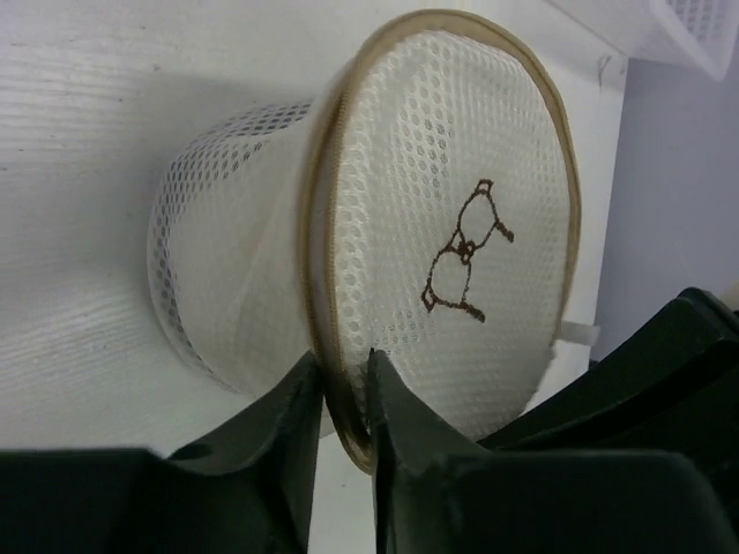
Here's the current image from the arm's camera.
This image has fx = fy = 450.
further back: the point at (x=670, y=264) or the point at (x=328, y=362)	The point at (x=670, y=264)
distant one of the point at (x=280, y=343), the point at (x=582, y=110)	The point at (x=582, y=110)
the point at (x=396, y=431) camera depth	3 inches
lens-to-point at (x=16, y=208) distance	6 inches
